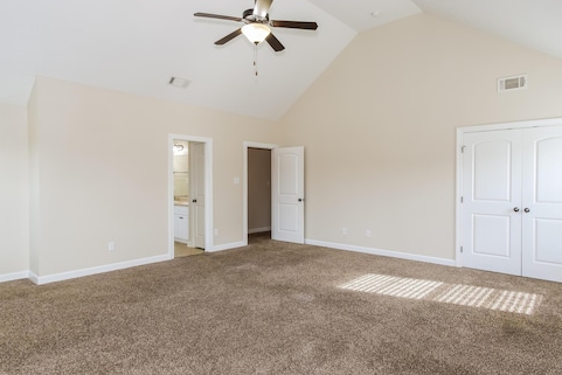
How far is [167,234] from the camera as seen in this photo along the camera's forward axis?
606 cm

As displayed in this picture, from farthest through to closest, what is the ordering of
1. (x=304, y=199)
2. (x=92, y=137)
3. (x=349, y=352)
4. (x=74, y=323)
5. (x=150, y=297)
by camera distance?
(x=304, y=199)
(x=92, y=137)
(x=150, y=297)
(x=74, y=323)
(x=349, y=352)

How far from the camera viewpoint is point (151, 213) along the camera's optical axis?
5.85 m

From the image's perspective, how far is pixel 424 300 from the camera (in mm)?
3853

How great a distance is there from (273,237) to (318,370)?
17.3ft

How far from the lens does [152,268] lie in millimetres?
5539

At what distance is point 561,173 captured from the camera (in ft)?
14.1

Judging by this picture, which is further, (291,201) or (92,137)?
(291,201)

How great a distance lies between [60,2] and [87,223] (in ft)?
9.23

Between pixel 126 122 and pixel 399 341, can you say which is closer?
pixel 399 341

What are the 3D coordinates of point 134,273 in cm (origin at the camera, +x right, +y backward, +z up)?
(-205, -523, -121)

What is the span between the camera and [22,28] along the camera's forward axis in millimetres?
4002

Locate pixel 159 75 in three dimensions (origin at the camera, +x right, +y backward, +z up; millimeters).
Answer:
(-1783, -5370, 1665)

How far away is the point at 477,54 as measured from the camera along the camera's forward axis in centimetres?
487

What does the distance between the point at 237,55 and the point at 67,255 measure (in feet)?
12.2

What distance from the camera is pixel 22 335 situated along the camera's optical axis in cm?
327

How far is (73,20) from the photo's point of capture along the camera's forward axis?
4.07 metres

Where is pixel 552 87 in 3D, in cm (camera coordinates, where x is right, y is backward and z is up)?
(347, -430, 129)

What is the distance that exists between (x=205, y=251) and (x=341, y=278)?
2.86m

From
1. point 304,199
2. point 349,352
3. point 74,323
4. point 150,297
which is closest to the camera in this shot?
point 349,352

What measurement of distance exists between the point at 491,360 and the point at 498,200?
2.92 metres

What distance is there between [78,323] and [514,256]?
5236 mm

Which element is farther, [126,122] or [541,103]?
[126,122]
